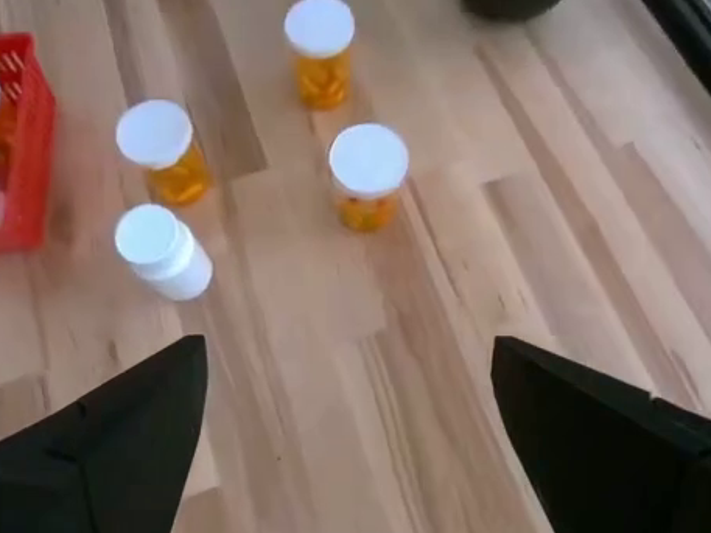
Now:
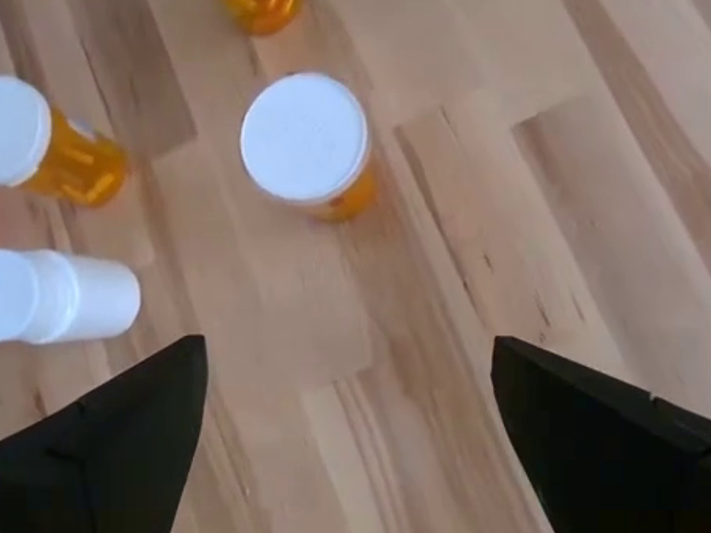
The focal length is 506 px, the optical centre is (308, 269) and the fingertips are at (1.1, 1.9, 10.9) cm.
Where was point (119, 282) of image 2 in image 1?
[202, 258]
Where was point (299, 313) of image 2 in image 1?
[334, 291]
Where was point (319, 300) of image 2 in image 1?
[349, 283]
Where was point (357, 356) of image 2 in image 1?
[374, 322]
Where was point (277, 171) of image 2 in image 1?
[354, 175]
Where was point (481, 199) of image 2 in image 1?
[461, 226]
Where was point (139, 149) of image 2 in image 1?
[221, 172]
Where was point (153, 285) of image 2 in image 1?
[223, 266]
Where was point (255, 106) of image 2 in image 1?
[340, 137]
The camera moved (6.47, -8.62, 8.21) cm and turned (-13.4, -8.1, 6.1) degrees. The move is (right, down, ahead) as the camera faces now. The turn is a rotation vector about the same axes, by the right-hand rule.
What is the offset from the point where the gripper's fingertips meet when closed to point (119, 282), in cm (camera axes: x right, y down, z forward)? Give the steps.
Same point in image 1: (202, 258)
Lens distortion: small
Without the rotation = (202, 258) rotated by (13.4, 8.1, -6.1) degrees = (266, 146)
Parallax in x = 266 - 119 = 147 px
Pixels from centre = 266 - 308 = -42 px
Depth = (focal length · move right - pixels from centre · move ahead) / parallax = (506 · 6.47 - (-42) · 8.21) / 147 = (3273.82 - (-344.82)) / 147 = 3618.64 / 147 = 24.6 cm
Right of the camera = (x - centre x) · depth / focal length = (119 - 308) · 24.6 / 506 = -9.2 cm
Down from the camera = (y - centre y) · depth / focal length = (282 - 269) · 24.6 / 506 = 0.6 cm
From the fingertips = (right, down, depth) - fingertips = (-9.2, 0.6, 24.6) - (1.1, 1.9, 10.9) = (-10.3, -1.3, 13.7) cm
Would closing now pinch that exact spot? no
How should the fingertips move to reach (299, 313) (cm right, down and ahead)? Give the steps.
Same point in image 1: (334, 291)
Lens distortion: small
Without the rotation = (334, 291) rotated by (13.4, 8.1, -6.1) degrees = (404, 164)
Parallax in y = 164 - 313 = -149 px
Pixels from centre = 164 - 269 = -105 px
Depth = (focal length · move down - pixels from centre · move ahead) / parallax = (506 · (-8.62) - (-105) · 8.21) / (-149) = (-4361.72 - (-862.05)) / (-149) = -3499.67 / (-149) = 23.5 cm
Right of the camera = (x - centre x) · depth / focal length = (299 - 308) · 23.5 / 506 = -0.4 cm
Down from the camera = (y - centre y) · depth / focal length = (313 - 269) · 23.5 / 506 = 2.0 cm
From the fingertips = (right, down, depth) - fingertips = (-0.4, 2.0, 23.5) - (1.1, 1.9, 10.9) = (-1.5, 0.1, 12.6) cm
Would closing now pinch that exact spot? no
